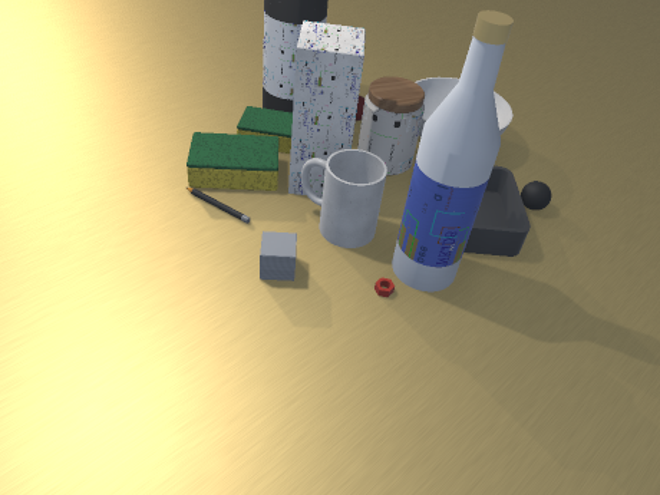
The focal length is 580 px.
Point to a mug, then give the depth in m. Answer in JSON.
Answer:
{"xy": [347, 200], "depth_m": 0.644}

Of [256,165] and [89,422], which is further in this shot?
[256,165]

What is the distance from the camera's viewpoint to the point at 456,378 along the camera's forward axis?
0.57 metres

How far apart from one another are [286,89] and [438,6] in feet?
2.08

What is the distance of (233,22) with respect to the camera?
1.12 m

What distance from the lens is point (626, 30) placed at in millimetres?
1302

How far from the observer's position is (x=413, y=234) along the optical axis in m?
0.61

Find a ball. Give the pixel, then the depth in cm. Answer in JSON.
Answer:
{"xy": [535, 195], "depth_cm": 75.4}

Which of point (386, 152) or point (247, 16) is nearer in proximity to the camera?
point (386, 152)

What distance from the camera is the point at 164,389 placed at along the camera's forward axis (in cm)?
53.8

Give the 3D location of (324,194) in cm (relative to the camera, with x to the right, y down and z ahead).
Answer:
(-0.6, -6.2, 66.7)

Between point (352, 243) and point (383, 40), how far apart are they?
0.60m

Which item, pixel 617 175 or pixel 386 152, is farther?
pixel 617 175

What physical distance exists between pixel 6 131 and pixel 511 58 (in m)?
0.90

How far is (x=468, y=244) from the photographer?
2.291 feet

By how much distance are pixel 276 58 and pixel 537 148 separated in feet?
1.40

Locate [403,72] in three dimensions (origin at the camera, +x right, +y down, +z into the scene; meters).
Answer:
(0.135, -0.319, 1.041)

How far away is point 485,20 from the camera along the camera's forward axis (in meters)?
0.47

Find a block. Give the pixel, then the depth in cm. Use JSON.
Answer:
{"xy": [277, 256], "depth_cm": 62.0}

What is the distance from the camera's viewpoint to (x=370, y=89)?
74.7 cm
